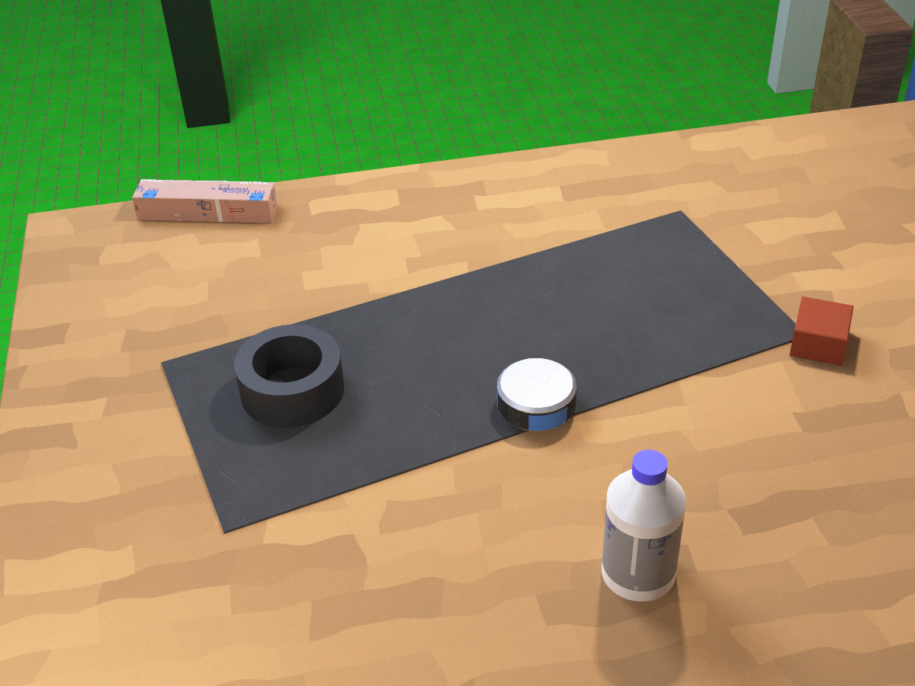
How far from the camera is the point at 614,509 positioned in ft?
3.47

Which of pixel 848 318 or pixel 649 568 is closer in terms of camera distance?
pixel 649 568

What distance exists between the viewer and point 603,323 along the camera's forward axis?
140.6 centimetres

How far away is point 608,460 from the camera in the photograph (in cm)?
124.8

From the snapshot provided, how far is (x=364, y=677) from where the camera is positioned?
1.06 m

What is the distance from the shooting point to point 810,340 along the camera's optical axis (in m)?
1.33

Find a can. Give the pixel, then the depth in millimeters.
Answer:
[536, 394], 1270 millimeters

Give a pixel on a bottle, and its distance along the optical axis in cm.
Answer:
[643, 529], 104.6 cm

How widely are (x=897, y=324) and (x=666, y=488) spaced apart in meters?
0.50

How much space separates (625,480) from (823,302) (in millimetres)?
441

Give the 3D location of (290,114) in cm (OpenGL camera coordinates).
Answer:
(-43.9, 60.2, -317.6)

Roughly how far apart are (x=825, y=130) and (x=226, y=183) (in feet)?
2.76

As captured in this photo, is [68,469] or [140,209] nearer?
[68,469]

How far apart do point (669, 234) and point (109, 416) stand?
0.72 metres

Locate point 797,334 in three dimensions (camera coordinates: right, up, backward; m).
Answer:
(0.377, 0.009, -1.335)

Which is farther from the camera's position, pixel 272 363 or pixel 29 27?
pixel 29 27

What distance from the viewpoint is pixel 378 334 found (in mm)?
1404

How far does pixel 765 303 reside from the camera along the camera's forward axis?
1.42 m

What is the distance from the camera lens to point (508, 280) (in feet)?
4.83
